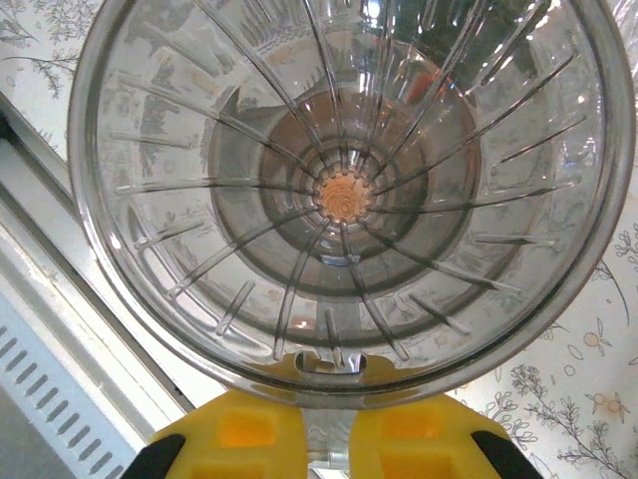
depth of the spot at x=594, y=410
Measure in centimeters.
22.9 cm

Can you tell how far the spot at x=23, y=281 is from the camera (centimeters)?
25.9 cm

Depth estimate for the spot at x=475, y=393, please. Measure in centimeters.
23.5 cm

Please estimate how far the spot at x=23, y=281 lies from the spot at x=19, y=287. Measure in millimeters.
5 mm

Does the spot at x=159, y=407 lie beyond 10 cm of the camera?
yes

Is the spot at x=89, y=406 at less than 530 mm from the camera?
yes

